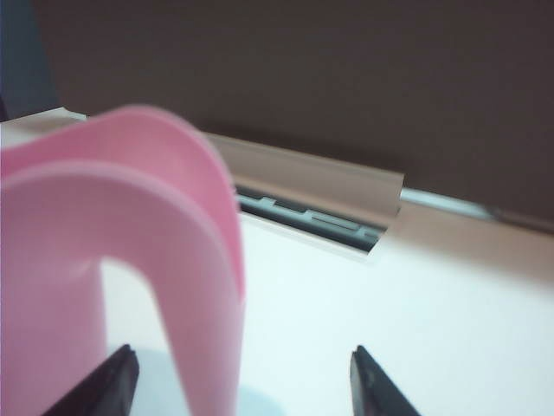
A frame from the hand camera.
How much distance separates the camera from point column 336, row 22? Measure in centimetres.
47.5
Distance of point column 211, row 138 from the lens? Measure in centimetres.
63.7
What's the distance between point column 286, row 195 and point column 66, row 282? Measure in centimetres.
44.2
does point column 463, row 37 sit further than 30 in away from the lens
Nope
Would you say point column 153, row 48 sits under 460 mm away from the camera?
Nope
